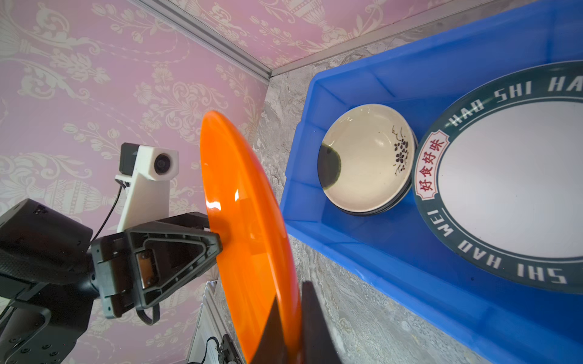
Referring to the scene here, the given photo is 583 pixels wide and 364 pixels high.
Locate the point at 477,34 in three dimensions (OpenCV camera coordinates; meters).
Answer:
(0.159, -0.116, 0.176)

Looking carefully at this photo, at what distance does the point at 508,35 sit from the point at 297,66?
48.1 cm

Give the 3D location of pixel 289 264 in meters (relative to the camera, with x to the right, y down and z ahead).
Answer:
(-0.001, 0.027, 0.069)

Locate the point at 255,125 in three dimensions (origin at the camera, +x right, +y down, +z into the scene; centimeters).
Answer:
(-13.6, -17.7, 74.8)

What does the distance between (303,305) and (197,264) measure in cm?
13.8

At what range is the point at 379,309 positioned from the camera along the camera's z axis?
0.286 m

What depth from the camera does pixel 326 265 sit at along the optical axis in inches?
14.36

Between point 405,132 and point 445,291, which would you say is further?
point 405,132

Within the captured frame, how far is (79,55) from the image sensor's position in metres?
0.460

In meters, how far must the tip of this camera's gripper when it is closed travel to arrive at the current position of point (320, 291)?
0.306

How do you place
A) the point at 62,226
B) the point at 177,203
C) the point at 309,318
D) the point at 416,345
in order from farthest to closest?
the point at 177,203
the point at 416,345
the point at 62,226
the point at 309,318

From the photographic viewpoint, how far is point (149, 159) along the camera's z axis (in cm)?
19.8

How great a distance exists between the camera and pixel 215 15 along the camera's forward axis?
51.4 cm

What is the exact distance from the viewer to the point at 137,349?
64.3 centimetres

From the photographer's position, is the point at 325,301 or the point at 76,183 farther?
the point at 76,183

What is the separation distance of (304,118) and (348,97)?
8.9 centimetres

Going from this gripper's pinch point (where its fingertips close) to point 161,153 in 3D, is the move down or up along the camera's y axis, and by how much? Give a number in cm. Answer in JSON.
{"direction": "up", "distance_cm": 7.4}

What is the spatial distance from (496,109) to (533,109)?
26 mm

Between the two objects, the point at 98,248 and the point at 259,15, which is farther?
the point at 259,15

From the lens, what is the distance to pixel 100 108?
1.627 feet

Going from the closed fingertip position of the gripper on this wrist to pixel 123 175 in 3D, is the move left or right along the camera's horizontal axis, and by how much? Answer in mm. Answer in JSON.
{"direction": "left", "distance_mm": 169}

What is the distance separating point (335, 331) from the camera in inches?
12.87

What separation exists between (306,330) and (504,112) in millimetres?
276

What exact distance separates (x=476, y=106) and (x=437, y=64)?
0.192ft

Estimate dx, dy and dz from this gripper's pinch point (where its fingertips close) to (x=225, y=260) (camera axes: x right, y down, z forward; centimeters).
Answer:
(-5.9, 1.8, 8.7)

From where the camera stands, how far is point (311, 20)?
43.2 centimetres

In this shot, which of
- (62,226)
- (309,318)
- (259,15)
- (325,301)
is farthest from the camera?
(259,15)
